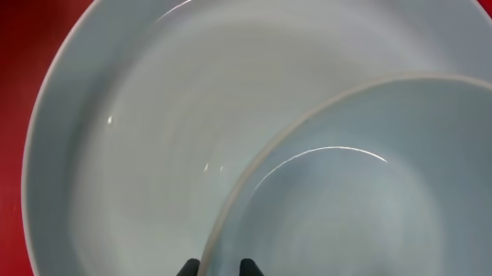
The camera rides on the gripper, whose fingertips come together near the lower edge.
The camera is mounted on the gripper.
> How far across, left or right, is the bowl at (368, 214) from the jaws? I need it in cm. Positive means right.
+6.2
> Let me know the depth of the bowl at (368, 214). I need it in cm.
12.3
